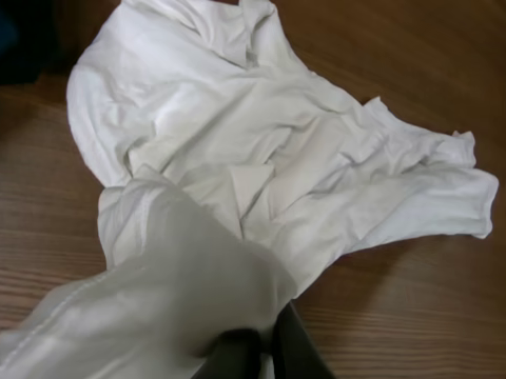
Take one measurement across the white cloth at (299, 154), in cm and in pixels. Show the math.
Real size ≈ 44.8 cm
Endpoints: (94, 43), (447, 234)
Size in the image = sqrt((447 - 94)^2 + (234 - 43)^2) = 401 px
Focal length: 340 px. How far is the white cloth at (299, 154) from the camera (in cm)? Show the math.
Depth = focal length * real size / size in the image = 340 * 44.8 / 401 = 38.0 cm
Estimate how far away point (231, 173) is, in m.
0.326
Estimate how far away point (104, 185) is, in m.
0.283
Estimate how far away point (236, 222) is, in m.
0.323
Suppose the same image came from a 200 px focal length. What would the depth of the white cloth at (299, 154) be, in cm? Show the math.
Depth = focal length * real size / size in the image = 200 * 44.8 / 401 = 22.3 cm
